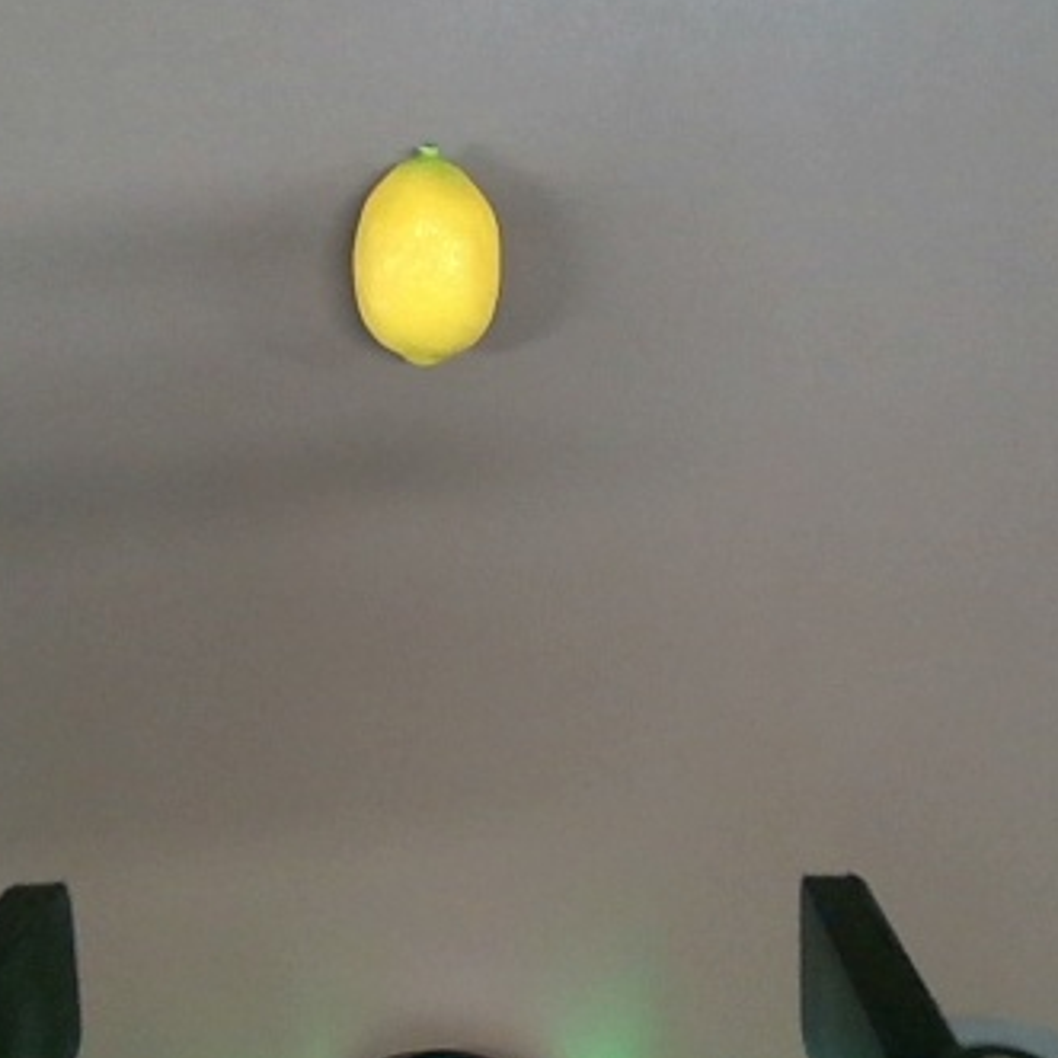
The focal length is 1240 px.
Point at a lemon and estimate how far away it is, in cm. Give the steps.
Location: (426, 250)
Endpoints: (428, 145), (428, 365)
Apparent size = 365 - 145 = 220 px
Actual size ≈ 9.2 cm
Distance from the camera = focal length * actual size / apparent size = 1240 * 9.2 / 220 = 51.9 cm
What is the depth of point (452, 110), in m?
0.544
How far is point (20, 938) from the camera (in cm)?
13.4
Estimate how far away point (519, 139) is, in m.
0.548
